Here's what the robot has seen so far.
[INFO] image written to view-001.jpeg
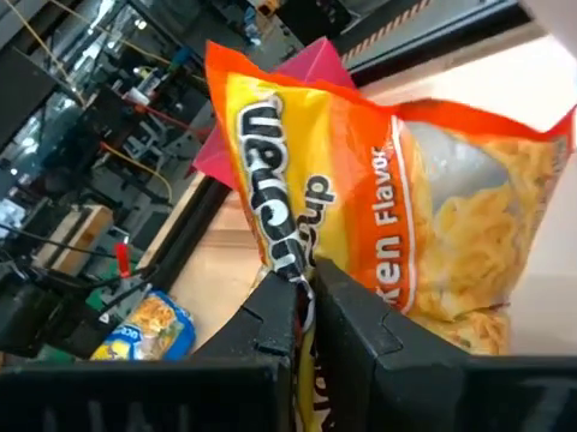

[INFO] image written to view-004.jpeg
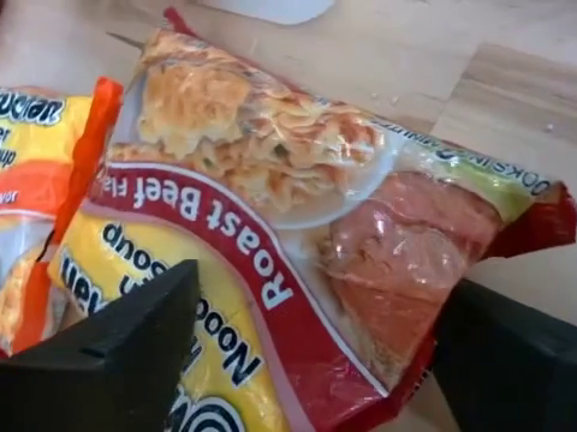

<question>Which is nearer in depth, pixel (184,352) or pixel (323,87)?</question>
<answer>pixel (184,352)</answer>
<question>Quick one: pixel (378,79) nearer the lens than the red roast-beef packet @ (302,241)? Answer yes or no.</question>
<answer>no</answer>
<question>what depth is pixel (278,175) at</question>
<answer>about 0.090 m</answer>
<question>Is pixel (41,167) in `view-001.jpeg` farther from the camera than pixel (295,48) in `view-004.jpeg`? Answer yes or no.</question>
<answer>yes</answer>
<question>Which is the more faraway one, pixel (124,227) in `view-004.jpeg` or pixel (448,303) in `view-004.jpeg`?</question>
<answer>pixel (124,227) in `view-004.jpeg`</answer>
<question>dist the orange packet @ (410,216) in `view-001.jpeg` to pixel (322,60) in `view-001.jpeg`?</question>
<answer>about 0.321 m</answer>
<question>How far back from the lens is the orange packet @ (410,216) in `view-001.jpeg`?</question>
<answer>about 0.108 m</answer>
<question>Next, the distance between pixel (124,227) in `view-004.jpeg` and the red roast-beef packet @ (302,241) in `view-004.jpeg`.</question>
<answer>about 0.062 m</answer>
